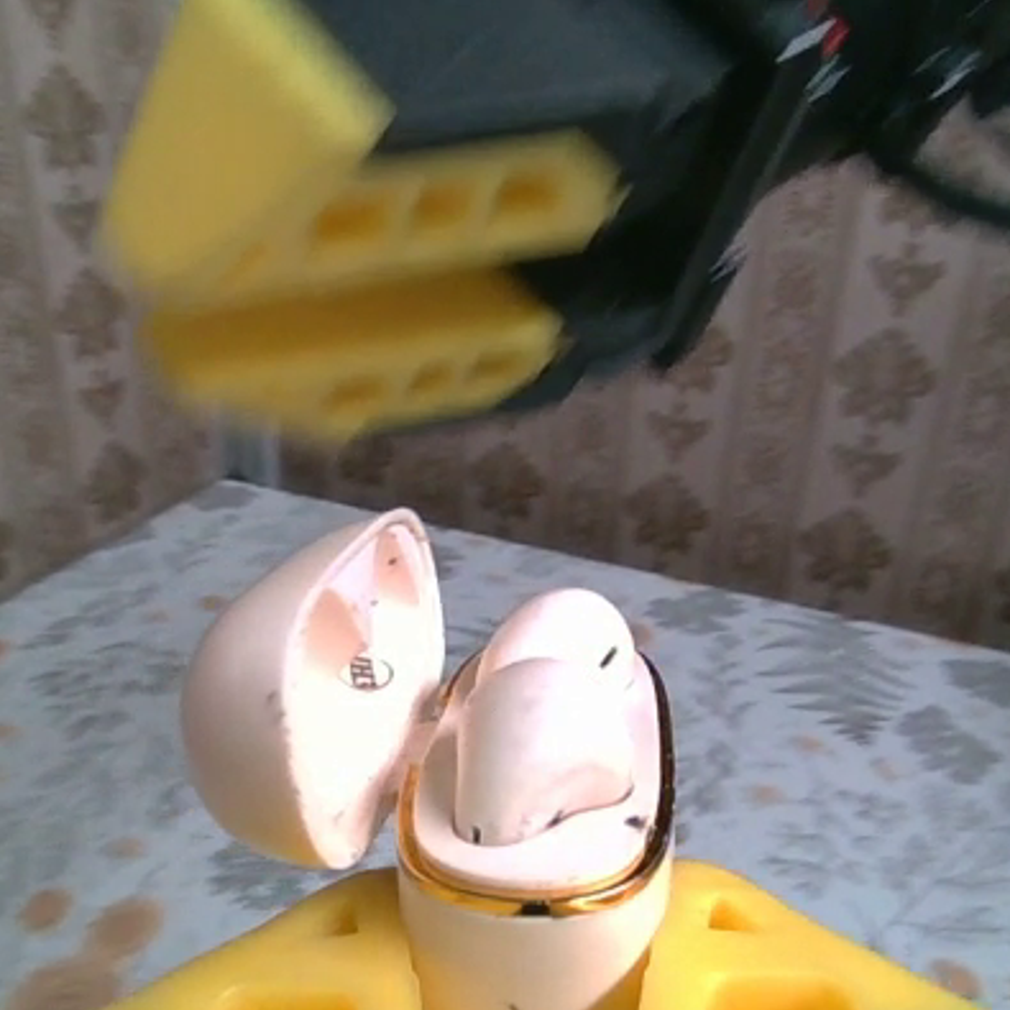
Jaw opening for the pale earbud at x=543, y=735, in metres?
0.014 m
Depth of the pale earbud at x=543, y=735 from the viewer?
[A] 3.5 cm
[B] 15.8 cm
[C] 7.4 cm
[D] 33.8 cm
C
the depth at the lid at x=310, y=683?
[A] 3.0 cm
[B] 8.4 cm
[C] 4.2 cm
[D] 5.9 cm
B
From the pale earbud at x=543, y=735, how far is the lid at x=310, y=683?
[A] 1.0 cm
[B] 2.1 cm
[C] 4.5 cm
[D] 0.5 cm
B
